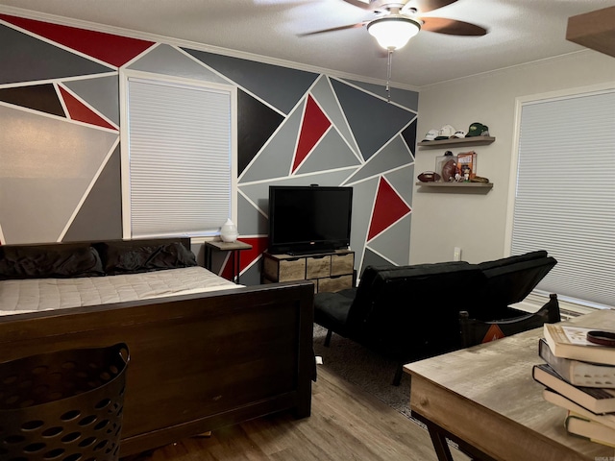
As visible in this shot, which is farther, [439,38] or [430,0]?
[439,38]

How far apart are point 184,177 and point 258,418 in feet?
8.50

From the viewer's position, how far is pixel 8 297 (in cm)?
281

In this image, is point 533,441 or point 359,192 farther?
point 359,192

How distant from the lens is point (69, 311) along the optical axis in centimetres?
179

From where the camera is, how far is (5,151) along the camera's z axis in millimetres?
3461

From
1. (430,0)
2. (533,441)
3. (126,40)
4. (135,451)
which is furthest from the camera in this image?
(126,40)

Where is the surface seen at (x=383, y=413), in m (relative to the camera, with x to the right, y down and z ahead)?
(0.48, 1.15, 2.65)

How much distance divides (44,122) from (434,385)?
3.83 meters

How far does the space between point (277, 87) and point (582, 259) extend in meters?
3.65

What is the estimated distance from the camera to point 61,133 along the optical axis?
144 inches

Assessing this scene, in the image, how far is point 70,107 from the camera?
369 centimetres

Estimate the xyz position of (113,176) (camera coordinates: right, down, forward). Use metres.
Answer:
(-1.79, -0.50, 3.91)

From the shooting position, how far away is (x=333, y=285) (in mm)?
4840

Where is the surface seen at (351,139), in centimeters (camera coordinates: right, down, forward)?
(55, -114, 533)

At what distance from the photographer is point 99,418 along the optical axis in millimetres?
1140

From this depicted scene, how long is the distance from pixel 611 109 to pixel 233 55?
371cm

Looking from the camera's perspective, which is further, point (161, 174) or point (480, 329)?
point (161, 174)

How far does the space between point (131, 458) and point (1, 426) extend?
1328 mm

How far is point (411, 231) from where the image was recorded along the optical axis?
239 inches

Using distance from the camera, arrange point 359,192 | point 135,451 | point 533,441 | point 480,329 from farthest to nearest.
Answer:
point 359,192
point 135,451
point 480,329
point 533,441

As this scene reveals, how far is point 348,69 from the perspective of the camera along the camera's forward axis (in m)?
4.94

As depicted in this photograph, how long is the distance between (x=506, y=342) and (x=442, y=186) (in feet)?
14.4
